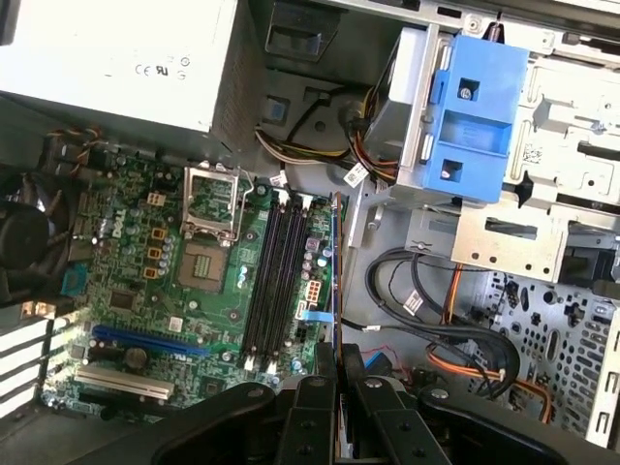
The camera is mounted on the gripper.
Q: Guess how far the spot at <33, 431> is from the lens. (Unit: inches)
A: Roughly 12.8 inches from the viewpoint.
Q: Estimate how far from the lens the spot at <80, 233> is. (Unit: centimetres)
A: Approximately 35.1 centimetres.
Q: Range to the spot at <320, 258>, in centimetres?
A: Depth: 34.7 centimetres.
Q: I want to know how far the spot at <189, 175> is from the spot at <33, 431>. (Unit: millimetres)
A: They're about 257 millimetres apart.
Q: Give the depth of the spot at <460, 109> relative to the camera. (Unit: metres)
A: Looks like 0.196 metres.
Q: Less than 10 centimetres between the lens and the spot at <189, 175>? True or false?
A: False
